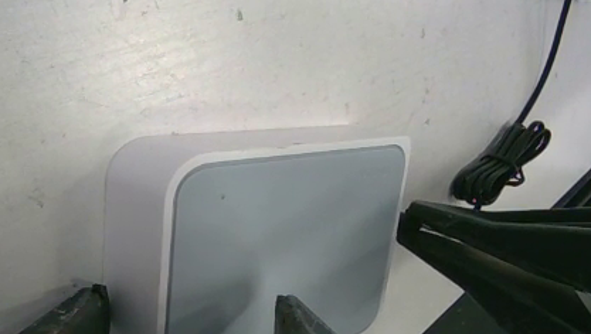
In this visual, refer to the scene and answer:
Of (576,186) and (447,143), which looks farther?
(576,186)

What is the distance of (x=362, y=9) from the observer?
0.682ft

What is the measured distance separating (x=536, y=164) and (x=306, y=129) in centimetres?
22.7

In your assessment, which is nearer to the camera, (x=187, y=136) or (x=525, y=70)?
(x=187, y=136)

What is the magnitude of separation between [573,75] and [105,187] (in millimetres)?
329

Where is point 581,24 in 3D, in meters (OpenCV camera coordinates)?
(0.159, -0.079, 0.380)

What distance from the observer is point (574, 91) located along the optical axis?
401 millimetres

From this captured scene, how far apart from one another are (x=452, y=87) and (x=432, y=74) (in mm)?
20

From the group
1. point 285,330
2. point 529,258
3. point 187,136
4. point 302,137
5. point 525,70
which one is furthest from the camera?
point 525,70

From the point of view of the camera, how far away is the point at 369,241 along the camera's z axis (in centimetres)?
19.6

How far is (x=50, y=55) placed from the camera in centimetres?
12.4

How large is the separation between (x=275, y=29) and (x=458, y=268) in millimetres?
101

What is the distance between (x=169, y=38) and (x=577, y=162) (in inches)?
14.58

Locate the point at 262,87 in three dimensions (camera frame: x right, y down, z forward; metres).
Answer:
(-0.010, -0.022, 0.177)

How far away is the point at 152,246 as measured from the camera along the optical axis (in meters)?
0.130

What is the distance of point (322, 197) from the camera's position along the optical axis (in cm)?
16.9

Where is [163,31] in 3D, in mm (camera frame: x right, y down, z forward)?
(-31, -32, 146)

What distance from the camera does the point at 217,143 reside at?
0.479 feet

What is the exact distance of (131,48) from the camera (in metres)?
0.139

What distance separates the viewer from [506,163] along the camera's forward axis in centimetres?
30.5

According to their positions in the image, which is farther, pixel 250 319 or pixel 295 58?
pixel 295 58

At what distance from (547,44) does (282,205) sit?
0.243 m

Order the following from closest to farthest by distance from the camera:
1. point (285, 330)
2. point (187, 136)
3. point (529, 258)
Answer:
1. point (285, 330)
2. point (187, 136)
3. point (529, 258)
